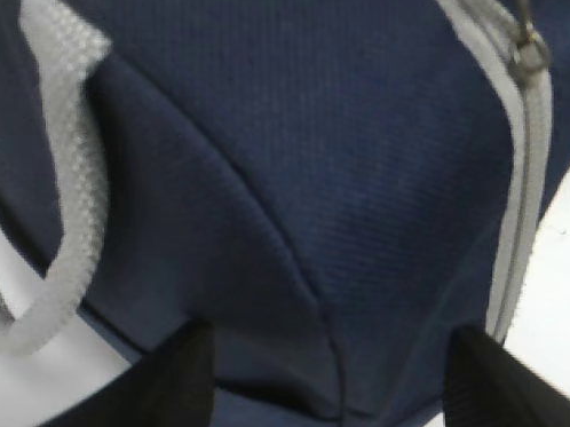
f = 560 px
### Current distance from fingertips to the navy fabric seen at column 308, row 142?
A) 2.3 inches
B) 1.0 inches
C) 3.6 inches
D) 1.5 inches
A

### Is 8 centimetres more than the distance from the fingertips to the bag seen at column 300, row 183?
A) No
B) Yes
B

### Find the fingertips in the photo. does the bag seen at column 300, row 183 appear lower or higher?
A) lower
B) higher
B

